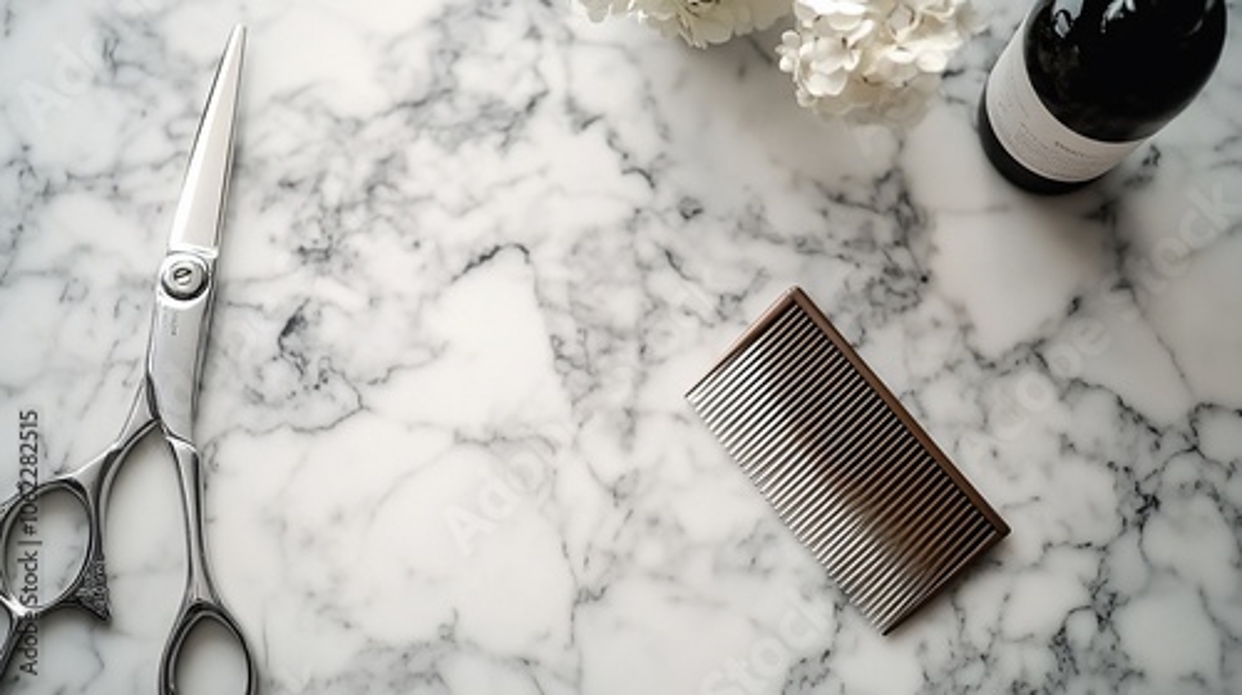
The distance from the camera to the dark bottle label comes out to 51.6 centimeters.
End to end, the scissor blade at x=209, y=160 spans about 6.6 centimeters.
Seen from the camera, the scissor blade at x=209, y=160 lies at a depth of 54.9 centimeters.
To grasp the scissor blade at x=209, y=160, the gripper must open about 1.2 centimeters.
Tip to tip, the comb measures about 9.2 centimeters.
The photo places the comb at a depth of 54.9 centimeters.
